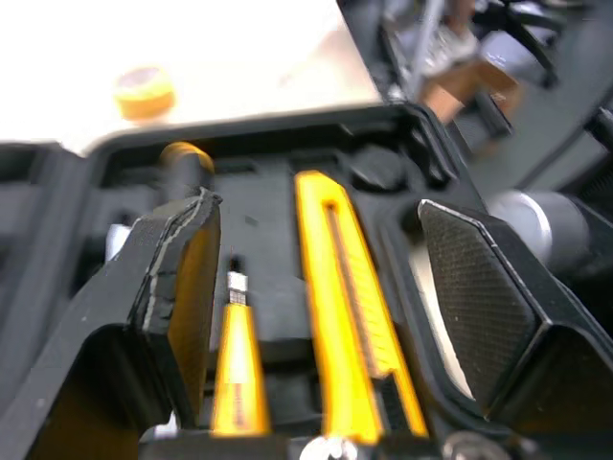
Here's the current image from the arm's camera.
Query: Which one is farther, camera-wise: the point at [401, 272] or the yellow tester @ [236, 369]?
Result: the point at [401, 272]
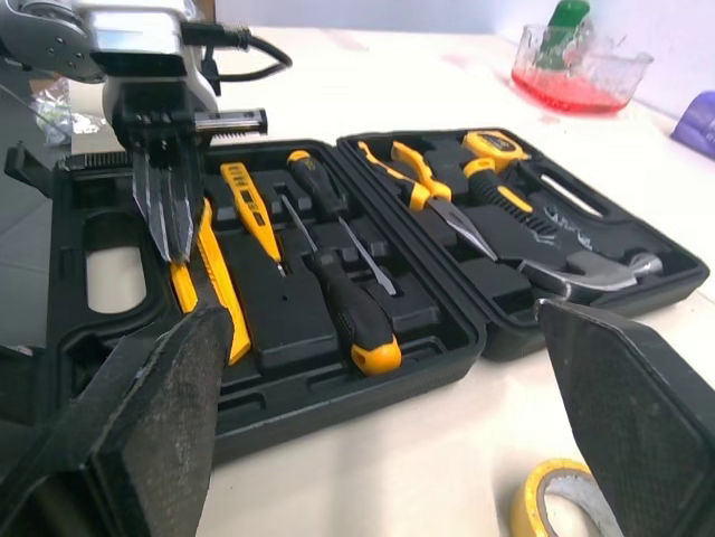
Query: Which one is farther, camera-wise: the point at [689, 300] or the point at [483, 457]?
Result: the point at [689, 300]
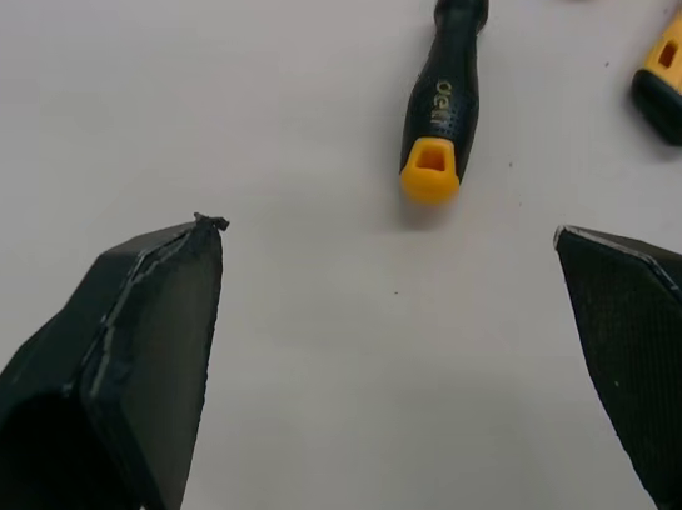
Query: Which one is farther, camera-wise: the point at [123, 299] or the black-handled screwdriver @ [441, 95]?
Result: the black-handled screwdriver @ [441, 95]
